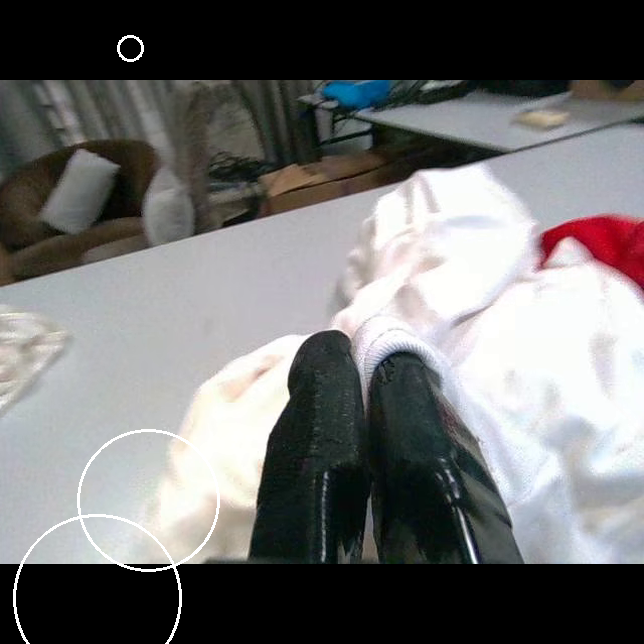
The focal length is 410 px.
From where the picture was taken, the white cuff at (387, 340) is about 0.080 meters away.
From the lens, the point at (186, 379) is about 0.357 meters away.
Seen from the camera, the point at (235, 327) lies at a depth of 0.412 meters.
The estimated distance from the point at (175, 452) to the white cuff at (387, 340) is 0.195 meters.
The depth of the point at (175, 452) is 0.233 meters.
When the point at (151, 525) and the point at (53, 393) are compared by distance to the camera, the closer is the point at (151, 525).
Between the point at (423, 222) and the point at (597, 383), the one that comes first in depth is the point at (597, 383).
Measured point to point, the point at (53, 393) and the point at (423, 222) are 0.364 meters apart.
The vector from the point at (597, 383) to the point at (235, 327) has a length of 0.313 meters.
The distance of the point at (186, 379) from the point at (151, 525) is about 0.173 meters.
